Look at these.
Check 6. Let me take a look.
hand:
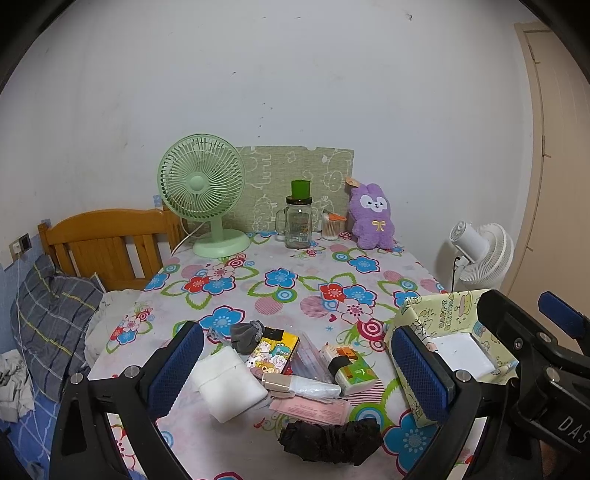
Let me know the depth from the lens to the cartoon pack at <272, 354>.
Its depth is about 27.1 centimetres.
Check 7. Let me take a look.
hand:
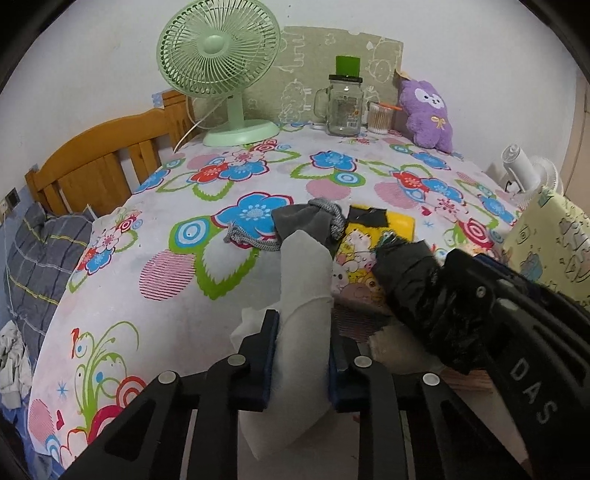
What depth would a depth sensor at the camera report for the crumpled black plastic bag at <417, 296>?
10.3 centimetres, roughly.
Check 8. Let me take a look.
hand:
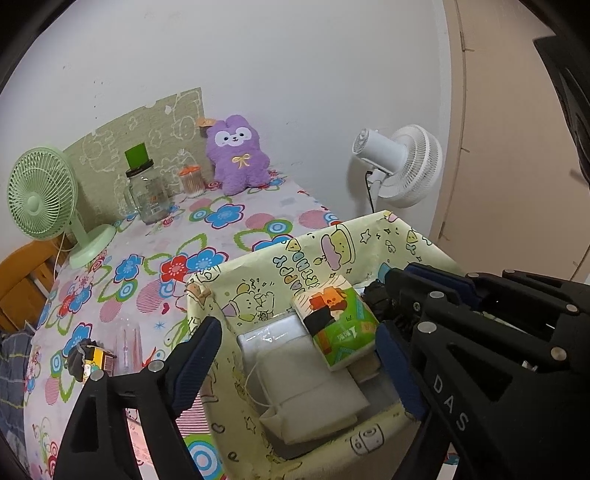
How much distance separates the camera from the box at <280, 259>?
Roughly 18.3 centimetres from the viewpoint.
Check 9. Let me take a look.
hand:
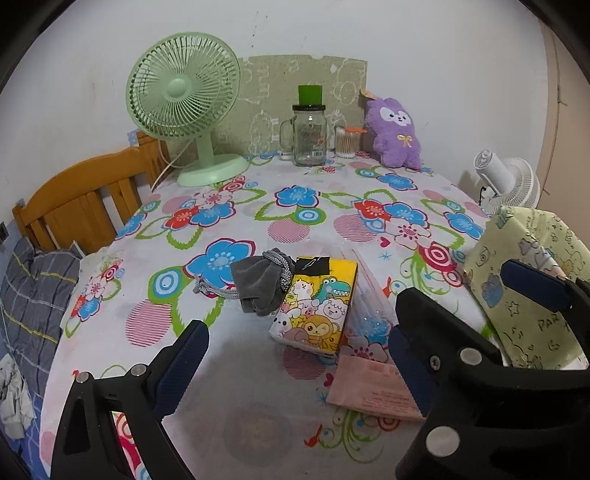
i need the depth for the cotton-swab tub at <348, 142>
I'd say 53.0 centimetres.
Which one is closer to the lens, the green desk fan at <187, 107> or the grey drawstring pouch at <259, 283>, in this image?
The grey drawstring pouch is the nearer one.
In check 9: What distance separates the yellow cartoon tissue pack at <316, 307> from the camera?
15.8 centimetres, roughly.
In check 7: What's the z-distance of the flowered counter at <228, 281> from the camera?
Maybe 16.7 centimetres.
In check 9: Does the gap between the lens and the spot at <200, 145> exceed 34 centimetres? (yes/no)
Yes.
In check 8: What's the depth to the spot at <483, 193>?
I'd estimate 75.9 centimetres.
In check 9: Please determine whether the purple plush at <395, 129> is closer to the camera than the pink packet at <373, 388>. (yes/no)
No.
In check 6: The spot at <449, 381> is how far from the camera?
The spot at <449, 381> sits about 5.7 centimetres away.
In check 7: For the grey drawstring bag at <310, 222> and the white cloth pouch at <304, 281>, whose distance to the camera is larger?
The grey drawstring bag, I'd say.
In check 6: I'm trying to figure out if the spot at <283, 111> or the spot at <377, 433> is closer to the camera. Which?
The nearer one is the spot at <377, 433>.
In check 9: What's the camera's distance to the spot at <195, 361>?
Roughly 9.0 centimetres.
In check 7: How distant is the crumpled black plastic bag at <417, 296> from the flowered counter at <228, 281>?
Approximately 13.1 centimetres.
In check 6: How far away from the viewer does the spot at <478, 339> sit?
Maybe 27.8 centimetres.
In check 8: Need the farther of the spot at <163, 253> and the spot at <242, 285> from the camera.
It's the spot at <163, 253>.
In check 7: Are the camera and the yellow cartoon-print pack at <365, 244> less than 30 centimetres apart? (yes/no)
Yes.
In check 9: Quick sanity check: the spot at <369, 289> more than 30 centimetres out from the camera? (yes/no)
No.
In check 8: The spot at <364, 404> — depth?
It's 13.2 centimetres away.
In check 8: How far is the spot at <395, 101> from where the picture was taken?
70.7 centimetres, roughly.
